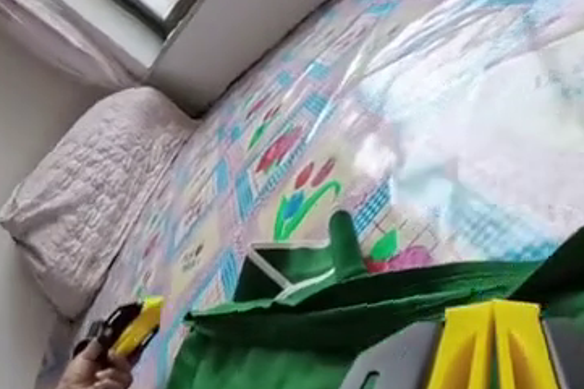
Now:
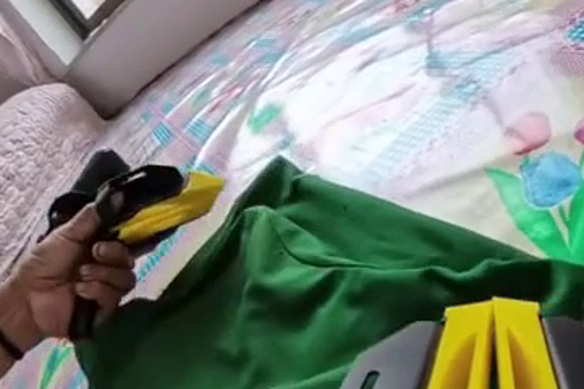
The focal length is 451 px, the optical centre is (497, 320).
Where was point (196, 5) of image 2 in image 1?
[270, 2]
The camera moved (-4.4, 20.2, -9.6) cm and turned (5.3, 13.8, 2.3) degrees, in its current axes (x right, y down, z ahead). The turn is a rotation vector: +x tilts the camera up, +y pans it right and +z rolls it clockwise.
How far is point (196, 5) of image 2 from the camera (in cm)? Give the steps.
In image 1: (270, 2)
Lens distortion: too large to triangulate
Depth by eye ~ 142.6 cm
